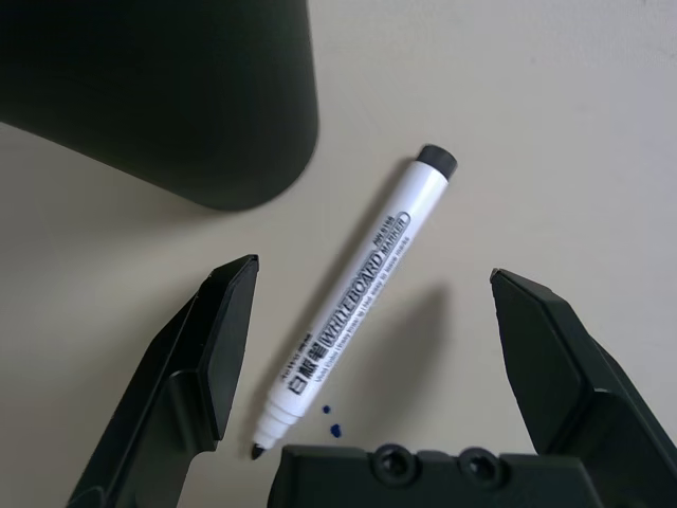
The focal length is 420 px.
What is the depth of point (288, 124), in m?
0.113
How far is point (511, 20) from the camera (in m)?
0.161
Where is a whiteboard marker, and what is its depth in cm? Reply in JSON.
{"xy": [358, 318], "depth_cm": 14.0}
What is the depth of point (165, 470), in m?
0.076
